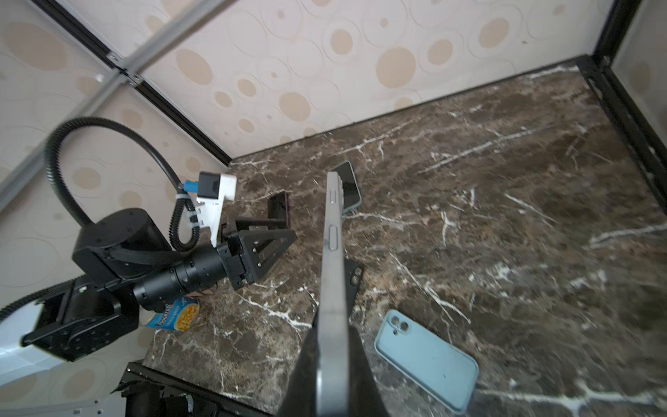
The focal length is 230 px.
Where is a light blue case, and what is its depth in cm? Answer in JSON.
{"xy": [427, 357], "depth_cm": 37.5}
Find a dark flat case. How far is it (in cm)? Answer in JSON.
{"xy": [280, 209], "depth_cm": 70.3}
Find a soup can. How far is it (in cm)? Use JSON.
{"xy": [173, 314], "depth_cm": 59.7}
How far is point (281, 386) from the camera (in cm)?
45.8
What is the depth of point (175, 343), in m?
0.64
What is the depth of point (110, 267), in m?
0.24
